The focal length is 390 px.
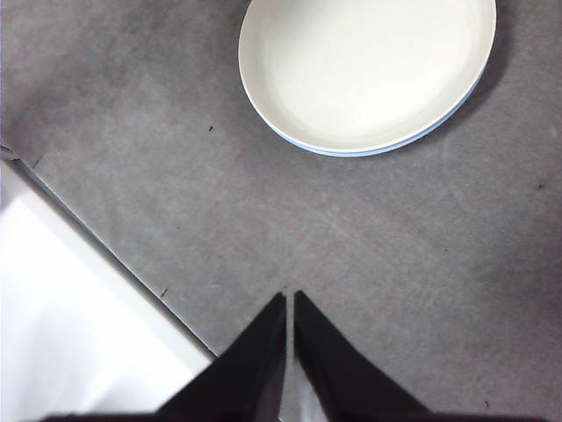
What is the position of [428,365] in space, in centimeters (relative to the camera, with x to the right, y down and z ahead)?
(10.0, 11.0, 28.2)

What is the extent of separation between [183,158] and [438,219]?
0.772 feet

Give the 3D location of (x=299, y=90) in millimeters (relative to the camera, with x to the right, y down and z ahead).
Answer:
(10, -106, 350)

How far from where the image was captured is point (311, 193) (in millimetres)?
336

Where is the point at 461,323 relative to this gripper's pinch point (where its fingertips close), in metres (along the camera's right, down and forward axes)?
(0.121, 0.050, 0.158)

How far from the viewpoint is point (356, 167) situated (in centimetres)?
32.9

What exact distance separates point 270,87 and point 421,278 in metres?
0.206

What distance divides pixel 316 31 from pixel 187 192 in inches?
7.45

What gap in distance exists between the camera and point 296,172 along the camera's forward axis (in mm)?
345

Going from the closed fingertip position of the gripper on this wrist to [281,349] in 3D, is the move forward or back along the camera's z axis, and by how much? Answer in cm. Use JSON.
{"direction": "back", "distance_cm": 2.0}

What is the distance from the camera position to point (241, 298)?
1.097ft

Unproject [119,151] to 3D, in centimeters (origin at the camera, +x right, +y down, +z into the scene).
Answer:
(-17.2, -5.9, 40.6)

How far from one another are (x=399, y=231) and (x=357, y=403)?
0.821 feet

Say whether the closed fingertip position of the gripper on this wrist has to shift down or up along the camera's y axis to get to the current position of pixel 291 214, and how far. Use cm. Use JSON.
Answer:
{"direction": "up", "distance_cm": 2.5}

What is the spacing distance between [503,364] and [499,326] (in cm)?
2.5

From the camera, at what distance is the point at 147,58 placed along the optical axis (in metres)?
0.420

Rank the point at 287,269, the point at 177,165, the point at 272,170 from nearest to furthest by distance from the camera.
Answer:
the point at 287,269
the point at 272,170
the point at 177,165

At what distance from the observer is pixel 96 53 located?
0.444m

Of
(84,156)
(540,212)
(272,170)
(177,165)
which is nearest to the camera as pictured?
(540,212)

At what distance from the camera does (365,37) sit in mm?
343

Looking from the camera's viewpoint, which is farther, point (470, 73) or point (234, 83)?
point (234, 83)

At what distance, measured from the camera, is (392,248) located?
30.5 cm

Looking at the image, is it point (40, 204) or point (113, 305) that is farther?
point (40, 204)

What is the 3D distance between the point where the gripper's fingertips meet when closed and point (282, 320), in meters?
0.020

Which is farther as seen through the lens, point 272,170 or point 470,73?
point 272,170

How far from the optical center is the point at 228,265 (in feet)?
1.129

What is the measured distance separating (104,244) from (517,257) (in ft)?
1.172
